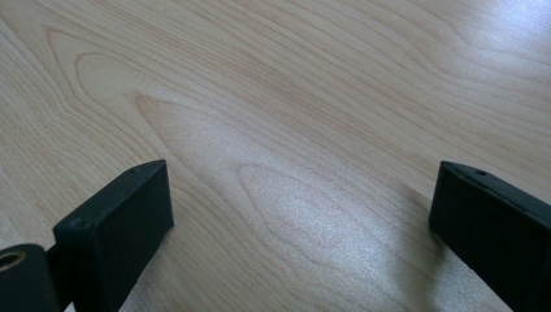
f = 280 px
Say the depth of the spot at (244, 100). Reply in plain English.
In camera coordinates, the spot at (244, 100) has a depth of 133 mm.

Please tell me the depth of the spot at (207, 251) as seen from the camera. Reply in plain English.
The distance from the camera to the spot at (207, 251) comes out to 102 mm.

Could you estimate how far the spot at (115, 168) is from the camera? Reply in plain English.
From where the picture was taken, the spot at (115, 168) is about 118 mm away.

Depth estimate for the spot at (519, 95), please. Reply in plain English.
The spot at (519, 95) is at a depth of 132 mm.

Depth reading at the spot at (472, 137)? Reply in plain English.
In this image, the depth of the spot at (472, 137) is roughly 122 mm.

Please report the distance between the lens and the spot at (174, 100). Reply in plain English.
Along the camera's viewing axis, the spot at (174, 100) is 134 mm out.

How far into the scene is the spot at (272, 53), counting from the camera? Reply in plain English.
The spot at (272, 53) appears at a camera distance of 147 mm.

